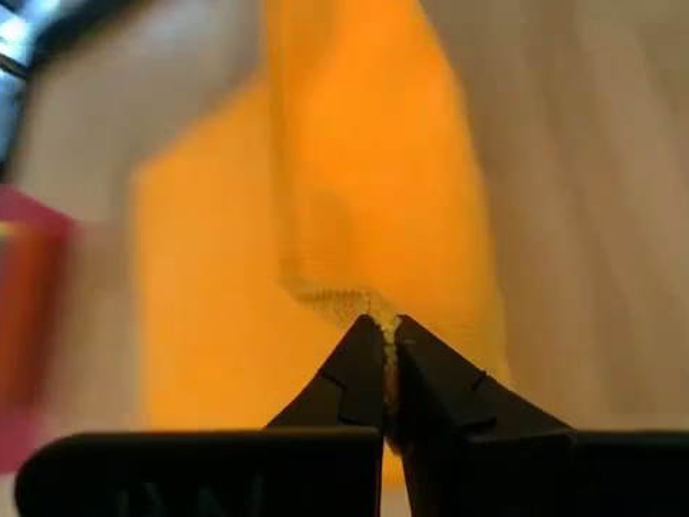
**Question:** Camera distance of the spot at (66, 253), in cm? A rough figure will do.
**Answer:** ~45 centimetres

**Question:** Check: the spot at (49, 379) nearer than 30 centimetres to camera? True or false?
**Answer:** false

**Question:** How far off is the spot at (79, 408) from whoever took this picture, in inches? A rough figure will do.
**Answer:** ~15 inches

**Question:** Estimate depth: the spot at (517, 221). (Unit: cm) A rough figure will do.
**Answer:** ~24 centimetres

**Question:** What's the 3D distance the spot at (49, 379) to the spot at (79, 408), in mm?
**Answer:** ~61 millimetres

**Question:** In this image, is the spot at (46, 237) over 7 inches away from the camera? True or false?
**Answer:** true

